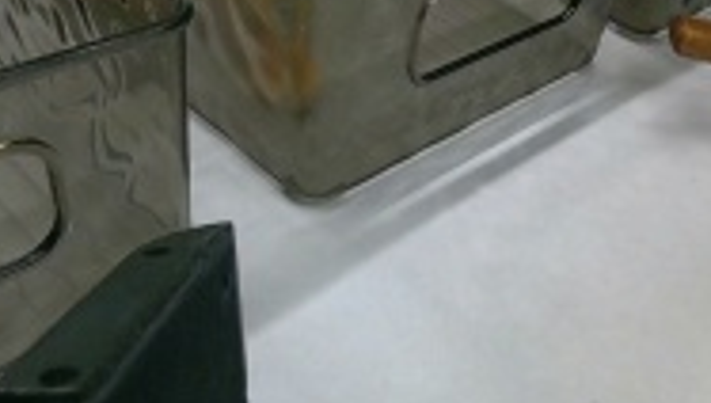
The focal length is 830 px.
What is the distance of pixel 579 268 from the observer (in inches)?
9.34

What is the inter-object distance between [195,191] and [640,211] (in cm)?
13.9

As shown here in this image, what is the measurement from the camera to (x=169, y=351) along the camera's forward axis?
81mm

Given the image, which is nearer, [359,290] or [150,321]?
[150,321]

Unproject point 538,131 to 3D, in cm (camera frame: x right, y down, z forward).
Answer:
(6.4, -2.5, 28.5)

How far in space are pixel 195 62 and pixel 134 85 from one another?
0.288 ft

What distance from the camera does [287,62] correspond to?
0.717ft

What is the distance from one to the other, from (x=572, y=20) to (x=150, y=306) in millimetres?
239

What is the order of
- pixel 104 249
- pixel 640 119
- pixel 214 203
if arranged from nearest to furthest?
pixel 104 249 → pixel 214 203 → pixel 640 119

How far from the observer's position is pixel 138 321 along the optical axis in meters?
0.08

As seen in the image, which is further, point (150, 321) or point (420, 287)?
point (420, 287)

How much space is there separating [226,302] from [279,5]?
12.9cm

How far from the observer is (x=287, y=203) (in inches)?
9.69

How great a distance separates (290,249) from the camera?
233mm

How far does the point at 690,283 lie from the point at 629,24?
0.15 m

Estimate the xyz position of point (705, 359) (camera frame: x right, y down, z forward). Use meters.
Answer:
(0.096, 0.043, 0.215)

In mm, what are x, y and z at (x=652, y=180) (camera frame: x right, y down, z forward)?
(101, -7, 271)

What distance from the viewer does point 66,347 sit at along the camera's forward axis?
74mm

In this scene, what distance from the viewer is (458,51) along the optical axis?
0.31 meters

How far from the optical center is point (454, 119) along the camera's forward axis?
26.9 cm

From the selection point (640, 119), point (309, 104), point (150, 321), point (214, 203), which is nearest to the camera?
point (150, 321)

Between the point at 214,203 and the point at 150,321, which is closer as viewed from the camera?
the point at 150,321

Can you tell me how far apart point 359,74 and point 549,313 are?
0.08m
